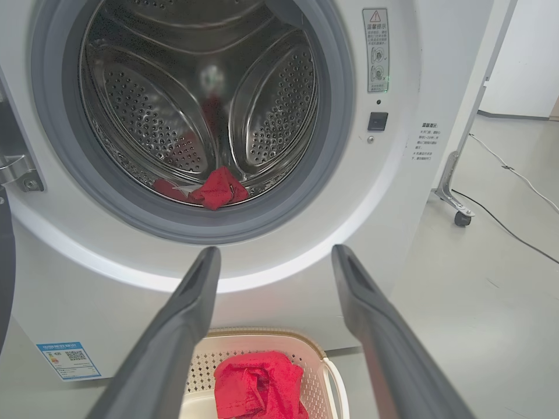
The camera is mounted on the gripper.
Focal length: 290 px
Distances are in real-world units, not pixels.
Prompt: Between point x=104, y=357 and point x=3, y=369, what's the distance?
Response: 242 mm.

Prompt: What's the camera's distance to point x=450, y=50?
Response: 272 mm.

Prompt: What's the distance to point x=73, y=309 from the camera position?
Response: 358 mm.

Prompt: Depth estimate for point x=3, y=369, please.
Response: 472 mm.

Prompt: How far off is point x=496, y=177 from whoever took this picture?
Response: 1376 mm.

Prompt: Depth comparison between point x=104, y=357 and point x=351, y=159: which is farther?
Response: Point x=104, y=357.

Prompt: How far is it from point x=73, y=309 over to point x=351, y=159?
Response: 405 mm.

Prompt: the depth at point x=36, y=238?
Response: 295 mm.

